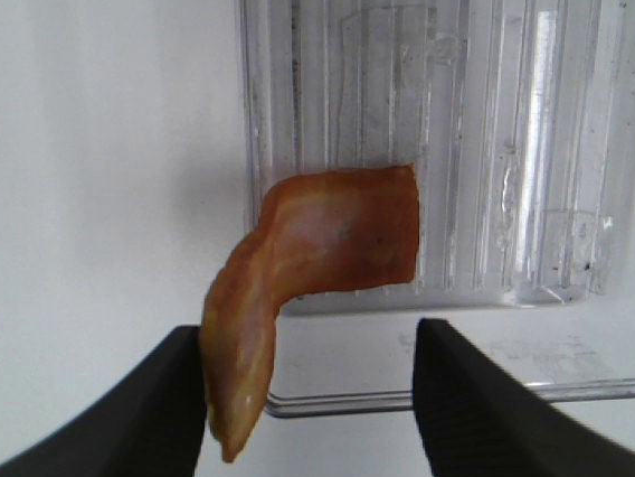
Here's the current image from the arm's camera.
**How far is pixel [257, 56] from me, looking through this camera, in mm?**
Roughly 175 millimeters.

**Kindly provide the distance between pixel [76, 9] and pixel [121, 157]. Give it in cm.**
Roughly 4.6 centimeters.

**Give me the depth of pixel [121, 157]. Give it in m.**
Roughly 0.179 meters.

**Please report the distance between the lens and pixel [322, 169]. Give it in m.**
Roughly 0.189 meters.

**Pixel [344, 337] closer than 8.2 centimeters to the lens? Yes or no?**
No.

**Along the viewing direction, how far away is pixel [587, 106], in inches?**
Roughly 7.6 inches.

